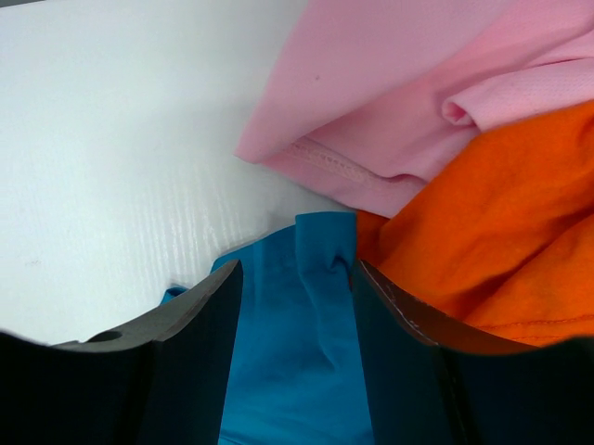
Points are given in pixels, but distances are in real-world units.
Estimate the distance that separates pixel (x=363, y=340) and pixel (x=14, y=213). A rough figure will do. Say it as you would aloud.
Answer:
Two hundred sixteen millimetres
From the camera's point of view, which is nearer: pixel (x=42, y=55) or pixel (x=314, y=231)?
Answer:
Pixel (x=314, y=231)
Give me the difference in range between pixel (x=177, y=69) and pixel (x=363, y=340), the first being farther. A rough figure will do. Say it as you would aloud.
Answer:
Fifty-three millimetres
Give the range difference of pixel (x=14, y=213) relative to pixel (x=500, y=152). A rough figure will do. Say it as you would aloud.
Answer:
Eighty-one millimetres
